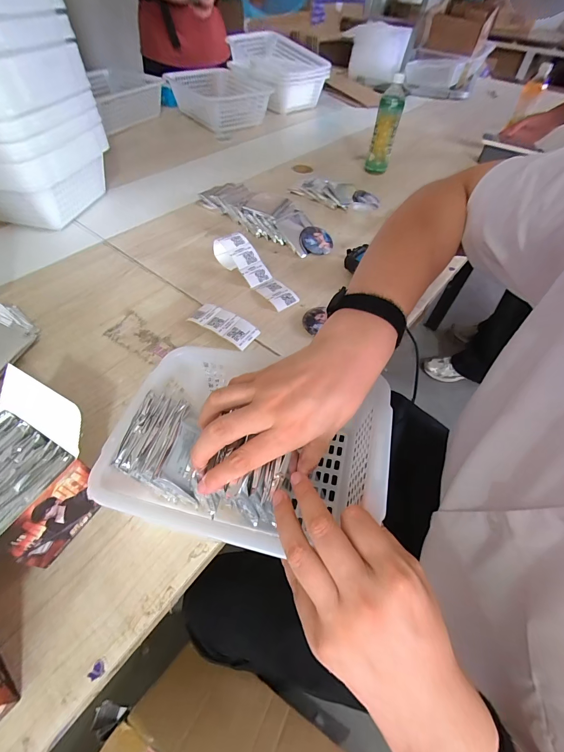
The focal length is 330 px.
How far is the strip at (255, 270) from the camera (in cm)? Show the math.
Edge pixels: (220, 238), (284, 310)
Physical size ≈ 17.9 cm
Size in the image = √((284 - 220)² + (310 - 238)²) = 96 px
Distance from the camera = focal length × physical size / size in the image = 330 × 17.9 / 96 = 61.5 cm
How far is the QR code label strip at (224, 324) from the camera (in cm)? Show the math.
Edge pixels: (198, 309), (253, 341)
Physical size ≈ 10.6 cm
Size in the image = √((253 - 198)² + (341 - 309)²) = 64 px
Distance from the camera = focal length × physical size / size in the image = 330 × 10.6 / 64 = 54.7 cm
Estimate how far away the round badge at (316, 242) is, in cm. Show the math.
Edge pixels: (299, 241), (332, 241)
Physical size ≈ 7.0 cm
Size in the image = 332 - 299 = 33 px
Distance from the camera = focal length × physical size / size in the image = 330 × 7.0 / 33 = 70.0 cm
